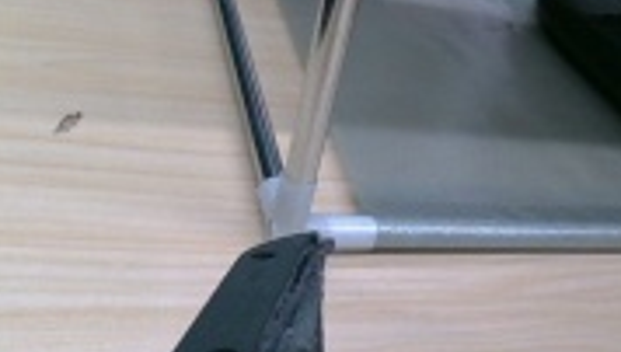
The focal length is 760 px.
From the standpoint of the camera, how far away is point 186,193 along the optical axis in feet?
0.876

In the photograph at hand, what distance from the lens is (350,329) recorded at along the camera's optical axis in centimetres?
22.8

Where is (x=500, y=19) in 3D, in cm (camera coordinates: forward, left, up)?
(44.0, -11.1, 9.1)

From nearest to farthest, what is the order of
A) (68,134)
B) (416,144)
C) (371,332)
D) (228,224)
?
(371,332), (228,224), (68,134), (416,144)

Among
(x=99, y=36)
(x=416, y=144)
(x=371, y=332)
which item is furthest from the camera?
(x=99, y=36)

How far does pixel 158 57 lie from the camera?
1.105 feet

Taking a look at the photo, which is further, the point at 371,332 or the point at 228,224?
the point at 228,224

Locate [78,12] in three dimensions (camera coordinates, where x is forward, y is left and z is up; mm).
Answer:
(354, 97, 69)

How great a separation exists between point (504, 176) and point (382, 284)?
0.089 meters

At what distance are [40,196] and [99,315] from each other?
5.4 centimetres

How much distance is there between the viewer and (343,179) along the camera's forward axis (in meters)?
0.285

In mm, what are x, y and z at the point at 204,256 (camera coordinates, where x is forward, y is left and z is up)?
(244, 32, -26)

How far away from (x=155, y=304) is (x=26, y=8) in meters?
0.178

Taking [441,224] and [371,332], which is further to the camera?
[441,224]

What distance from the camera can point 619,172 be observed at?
0.327m

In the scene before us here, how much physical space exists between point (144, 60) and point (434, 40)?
0.488 feet

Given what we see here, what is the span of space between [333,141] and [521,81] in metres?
0.129

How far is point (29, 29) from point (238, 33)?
8.3 cm

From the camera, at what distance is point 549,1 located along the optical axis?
44.5cm

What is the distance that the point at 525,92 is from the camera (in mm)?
371

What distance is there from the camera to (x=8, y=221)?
0.242m

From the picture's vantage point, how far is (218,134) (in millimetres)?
300

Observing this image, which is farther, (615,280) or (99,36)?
(99,36)
